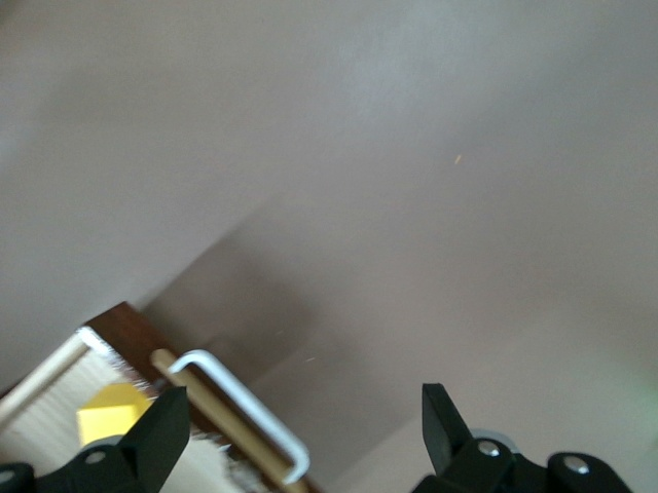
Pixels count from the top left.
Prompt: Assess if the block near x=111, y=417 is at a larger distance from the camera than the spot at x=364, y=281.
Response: no

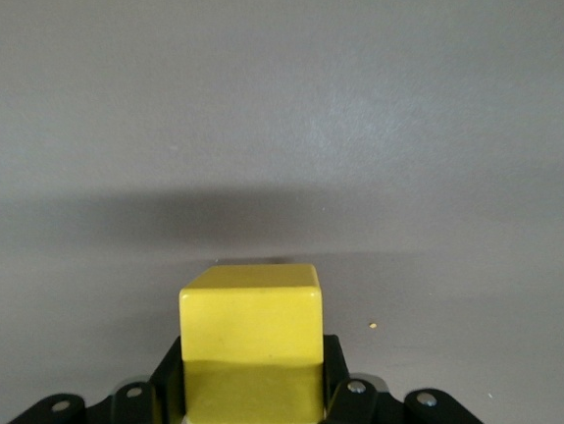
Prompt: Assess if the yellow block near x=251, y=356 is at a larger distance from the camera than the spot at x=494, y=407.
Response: no

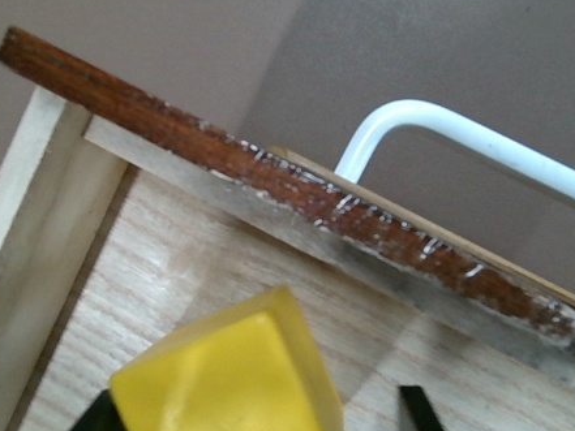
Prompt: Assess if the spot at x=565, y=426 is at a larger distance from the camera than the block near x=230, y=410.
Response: yes

